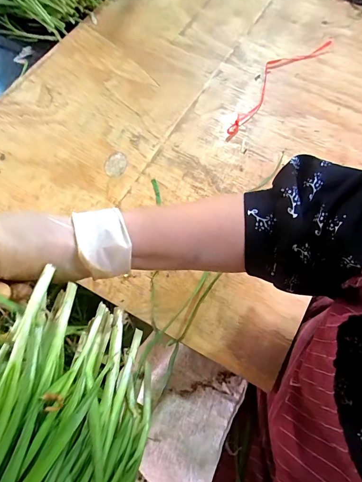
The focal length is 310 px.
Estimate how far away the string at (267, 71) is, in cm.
57.2
